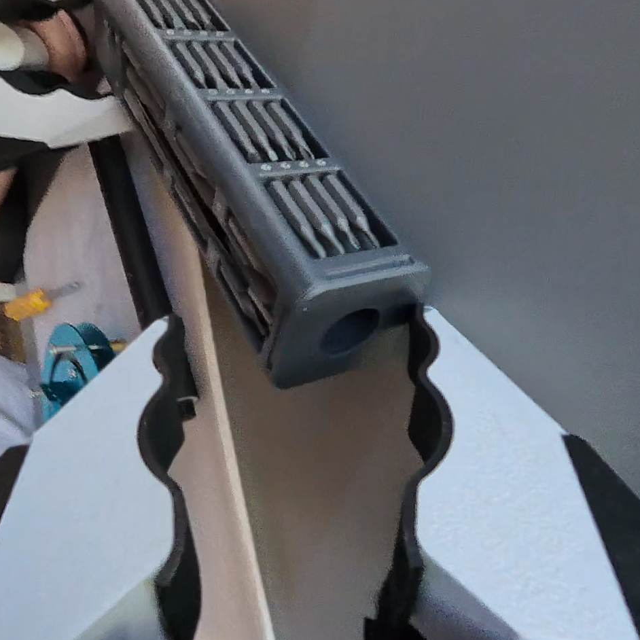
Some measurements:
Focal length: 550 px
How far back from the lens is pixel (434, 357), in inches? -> 4.5 inches
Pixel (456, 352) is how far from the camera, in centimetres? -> 11.5 centimetres
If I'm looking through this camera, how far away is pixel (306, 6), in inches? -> 7.4 inches
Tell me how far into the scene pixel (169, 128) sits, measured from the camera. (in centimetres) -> 17.6 centimetres
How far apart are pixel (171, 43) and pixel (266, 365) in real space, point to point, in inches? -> 4.5 inches
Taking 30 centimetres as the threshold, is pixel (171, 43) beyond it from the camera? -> no
